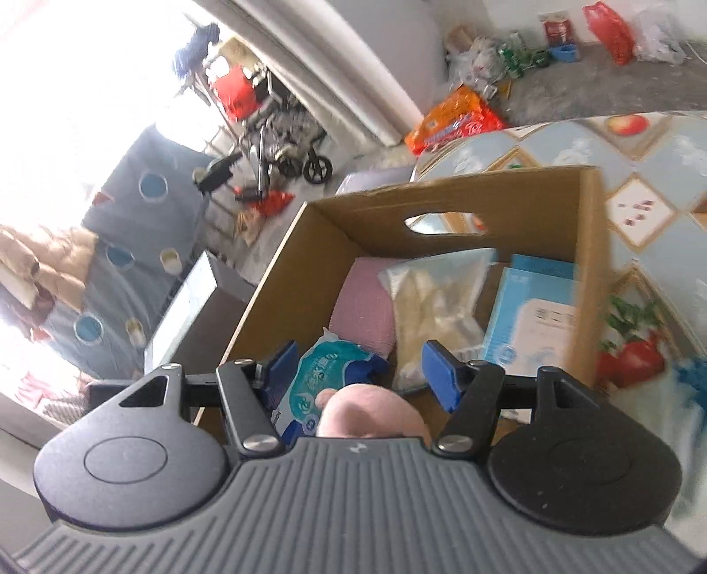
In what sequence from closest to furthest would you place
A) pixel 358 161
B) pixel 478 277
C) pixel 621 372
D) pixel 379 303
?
pixel 621 372
pixel 478 277
pixel 379 303
pixel 358 161

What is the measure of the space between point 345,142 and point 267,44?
0.699 metres

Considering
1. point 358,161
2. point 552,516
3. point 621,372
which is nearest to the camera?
point 552,516

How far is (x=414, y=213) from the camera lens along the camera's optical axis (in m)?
0.302

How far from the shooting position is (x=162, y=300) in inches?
79.48

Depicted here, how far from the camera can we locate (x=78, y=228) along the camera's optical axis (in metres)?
1.483

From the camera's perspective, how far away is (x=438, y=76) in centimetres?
143.6

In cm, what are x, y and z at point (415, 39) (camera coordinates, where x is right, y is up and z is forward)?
(27.6, 114.6, 131.7)

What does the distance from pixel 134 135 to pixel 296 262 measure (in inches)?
96.56

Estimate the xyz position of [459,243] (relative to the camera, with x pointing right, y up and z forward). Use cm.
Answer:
(9.4, 2.7, 29.9)

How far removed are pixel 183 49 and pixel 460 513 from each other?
2554mm

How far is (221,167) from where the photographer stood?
1.862 metres

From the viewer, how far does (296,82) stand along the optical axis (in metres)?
1.435

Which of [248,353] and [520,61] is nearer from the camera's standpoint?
[248,353]

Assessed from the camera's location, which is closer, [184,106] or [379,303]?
[379,303]

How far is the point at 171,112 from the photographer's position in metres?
2.071

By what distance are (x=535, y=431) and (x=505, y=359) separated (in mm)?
178

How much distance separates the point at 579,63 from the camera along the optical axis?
39.53 inches

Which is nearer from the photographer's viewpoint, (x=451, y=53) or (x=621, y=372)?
(x=621, y=372)

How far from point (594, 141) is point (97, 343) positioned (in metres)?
2.616

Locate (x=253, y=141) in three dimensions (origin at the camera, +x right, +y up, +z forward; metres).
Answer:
(-0.658, 0.815, 1.879)

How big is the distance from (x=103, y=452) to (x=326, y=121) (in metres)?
1.822

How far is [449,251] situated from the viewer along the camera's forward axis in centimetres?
32.1
